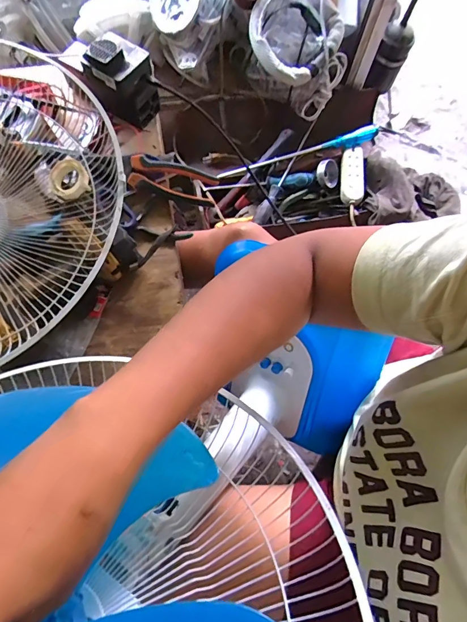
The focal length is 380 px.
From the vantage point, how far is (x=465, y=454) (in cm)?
23.1

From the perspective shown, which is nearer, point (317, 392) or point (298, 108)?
point (317, 392)

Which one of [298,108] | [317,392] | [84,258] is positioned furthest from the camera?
[298,108]

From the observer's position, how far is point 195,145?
885 mm

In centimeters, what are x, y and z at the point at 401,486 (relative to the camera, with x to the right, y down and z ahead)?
(13.4, 14.1, 30.5)

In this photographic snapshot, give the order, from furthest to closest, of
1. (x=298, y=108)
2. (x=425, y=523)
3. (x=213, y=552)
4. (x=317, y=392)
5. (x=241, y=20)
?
1. (x=298, y=108)
2. (x=241, y=20)
3. (x=317, y=392)
4. (x=213, y=552)
5. (x=425, y=523)

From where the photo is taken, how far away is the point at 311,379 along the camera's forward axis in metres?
0.529

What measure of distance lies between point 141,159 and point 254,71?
40.2cm

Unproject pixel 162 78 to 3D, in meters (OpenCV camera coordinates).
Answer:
(-0.164, -0.538, 0.882)

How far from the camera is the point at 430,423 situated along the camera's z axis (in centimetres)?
27.8

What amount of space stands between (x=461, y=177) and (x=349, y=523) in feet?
3.506

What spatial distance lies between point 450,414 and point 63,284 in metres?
0.408

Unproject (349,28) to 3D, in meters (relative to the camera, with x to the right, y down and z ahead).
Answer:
(0.244, -0.592, 0.798)

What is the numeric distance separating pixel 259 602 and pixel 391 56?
42.92 inches

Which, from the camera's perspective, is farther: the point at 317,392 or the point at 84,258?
the point at 317,392

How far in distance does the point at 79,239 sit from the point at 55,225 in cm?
3.9

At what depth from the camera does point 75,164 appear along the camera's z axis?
0.479 m

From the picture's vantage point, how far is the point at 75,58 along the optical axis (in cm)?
56.8

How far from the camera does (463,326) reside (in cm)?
23.8

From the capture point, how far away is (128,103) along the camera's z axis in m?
0.577

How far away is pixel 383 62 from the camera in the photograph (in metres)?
0.920

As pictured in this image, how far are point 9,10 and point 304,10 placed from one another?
574 mm

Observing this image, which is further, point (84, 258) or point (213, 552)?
point (84, 258)
